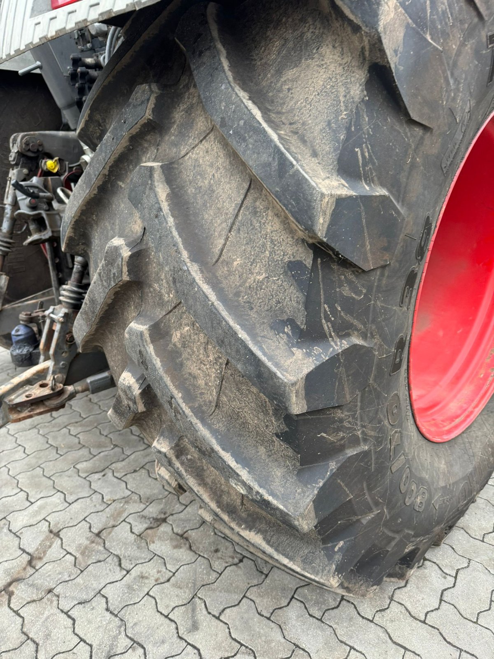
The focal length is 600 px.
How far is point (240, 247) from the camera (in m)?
0.767
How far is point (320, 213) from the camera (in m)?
0.691
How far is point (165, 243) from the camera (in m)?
0.777
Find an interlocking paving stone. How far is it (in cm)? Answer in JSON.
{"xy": [88, 583], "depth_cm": 119.3}
